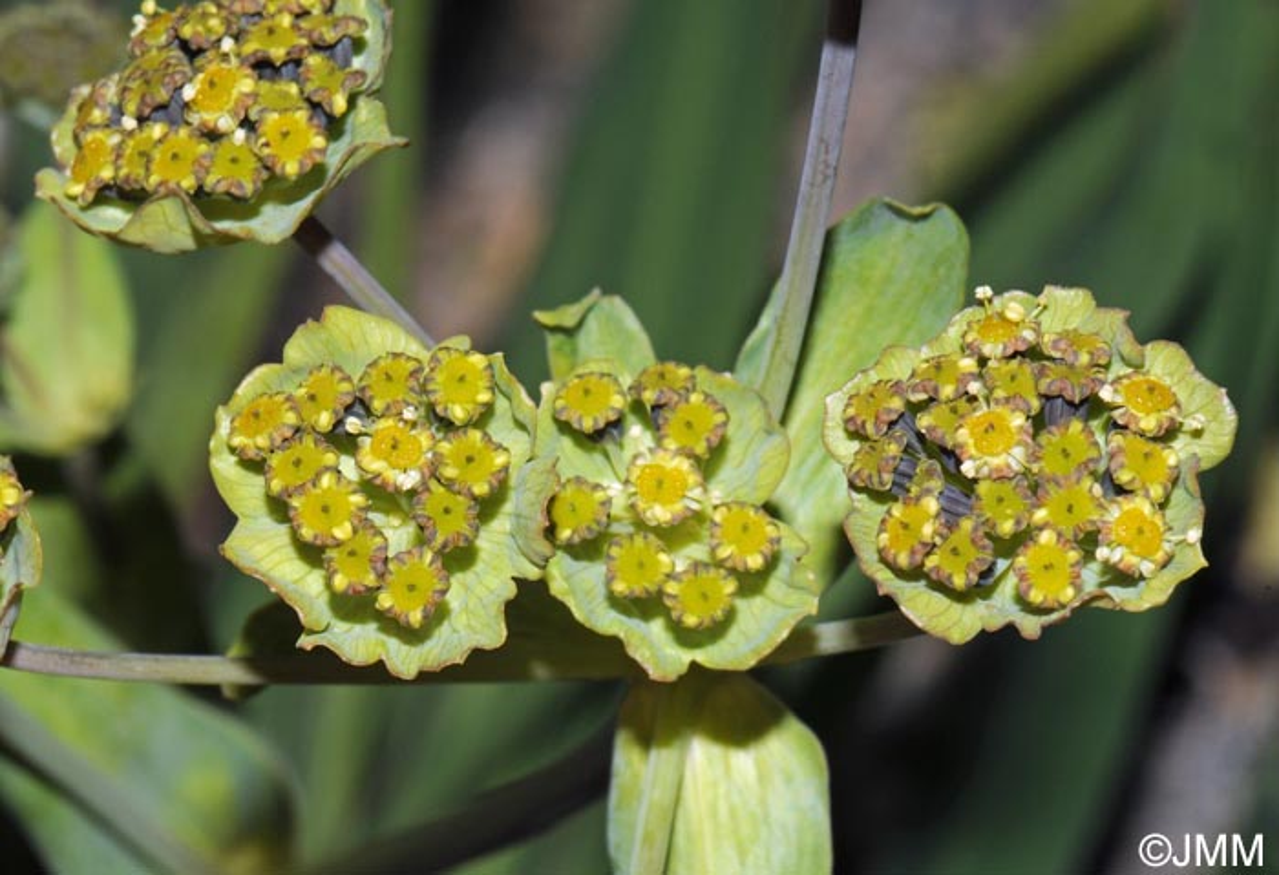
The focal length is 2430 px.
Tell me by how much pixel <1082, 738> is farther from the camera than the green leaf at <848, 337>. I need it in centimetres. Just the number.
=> 2.5
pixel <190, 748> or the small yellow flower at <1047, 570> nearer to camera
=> small yellow flower at <1047, 570>
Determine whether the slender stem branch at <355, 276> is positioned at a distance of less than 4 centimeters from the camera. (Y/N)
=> N
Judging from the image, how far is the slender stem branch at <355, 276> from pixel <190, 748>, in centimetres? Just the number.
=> 3.1
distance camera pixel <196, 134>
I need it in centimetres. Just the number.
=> 9.7
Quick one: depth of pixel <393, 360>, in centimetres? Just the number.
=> 9.4
